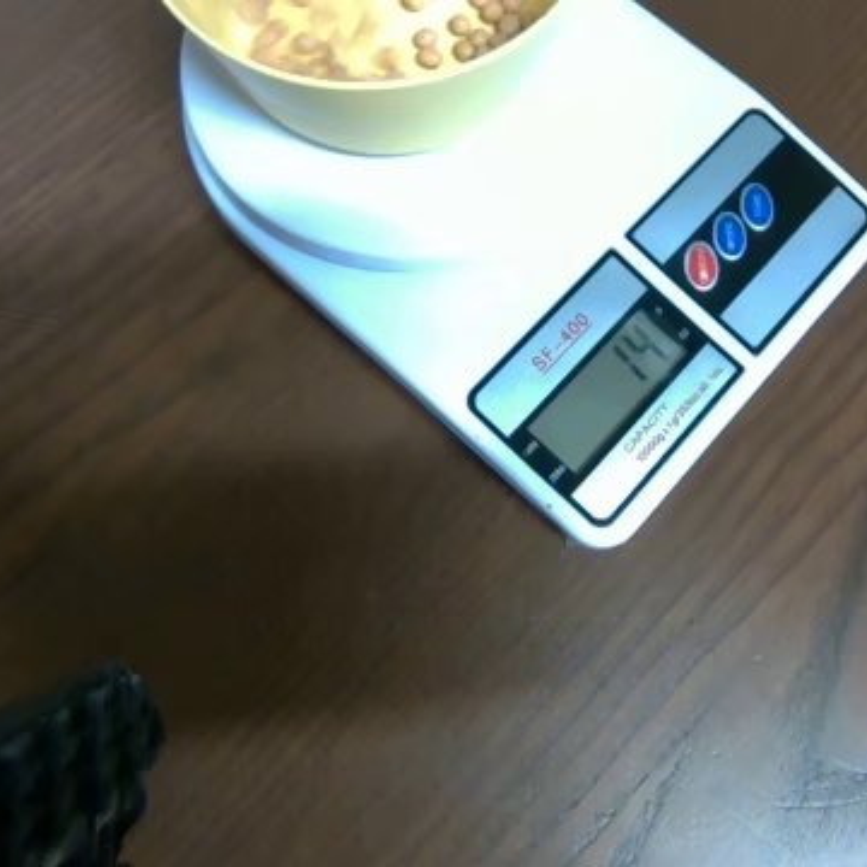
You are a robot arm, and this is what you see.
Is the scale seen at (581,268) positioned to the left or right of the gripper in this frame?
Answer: Right.
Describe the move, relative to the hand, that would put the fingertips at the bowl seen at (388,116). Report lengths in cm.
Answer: Left: 3.6 cm, up: 5.7 cm and forward: 15.4 cm.
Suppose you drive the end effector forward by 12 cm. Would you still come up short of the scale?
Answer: Yes.
